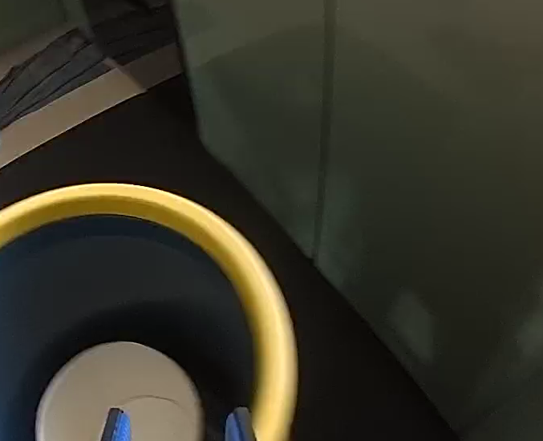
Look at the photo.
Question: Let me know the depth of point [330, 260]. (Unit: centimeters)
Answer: Roughly 86.4 centimeters from the viewpoint.

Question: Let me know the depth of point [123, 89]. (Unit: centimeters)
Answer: Roughly 136.3 centimeters from the viewpoint.

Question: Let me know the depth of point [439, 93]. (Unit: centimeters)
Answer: Roughly 44.9 centimeters from the viewpoint.

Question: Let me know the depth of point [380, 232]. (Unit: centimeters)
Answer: Roughly 67.4 centimeters from the viewpoint.

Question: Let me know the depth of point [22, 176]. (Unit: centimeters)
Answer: Roughly 117.0 centimeters from the viewpoint.

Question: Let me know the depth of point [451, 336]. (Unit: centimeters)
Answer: Roughly 62.7 centimeters from the viewpoint.

